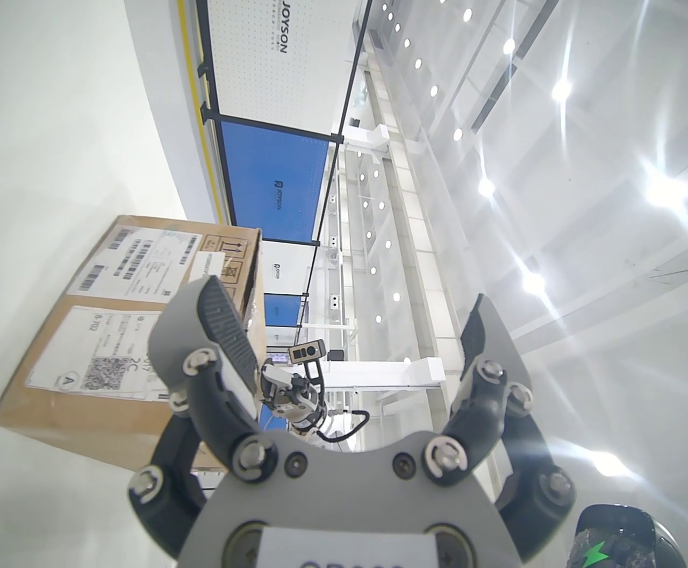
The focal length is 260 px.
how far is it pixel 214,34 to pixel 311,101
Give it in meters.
approx. 0.784 m

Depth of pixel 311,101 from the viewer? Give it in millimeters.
approx. 2057 mm

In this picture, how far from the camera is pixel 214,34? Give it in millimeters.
approx. 1631 mm

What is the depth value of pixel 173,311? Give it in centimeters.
approx. 8.4 cm

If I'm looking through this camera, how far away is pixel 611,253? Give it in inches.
approx. 125.6 in

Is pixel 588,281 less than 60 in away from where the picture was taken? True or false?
false

